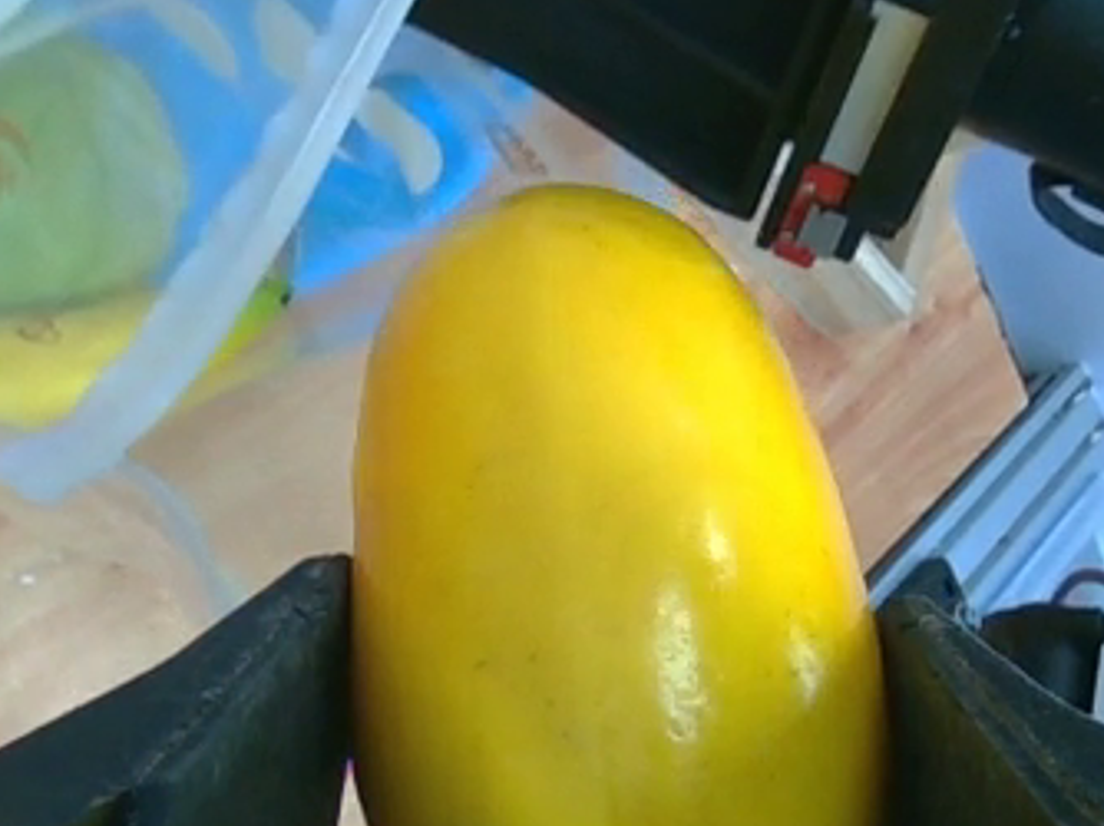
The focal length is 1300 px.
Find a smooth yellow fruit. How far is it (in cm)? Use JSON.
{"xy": [623, 682], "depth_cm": 11.4}
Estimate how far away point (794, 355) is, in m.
0.644
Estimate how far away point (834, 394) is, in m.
0.662
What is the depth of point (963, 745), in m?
0.110
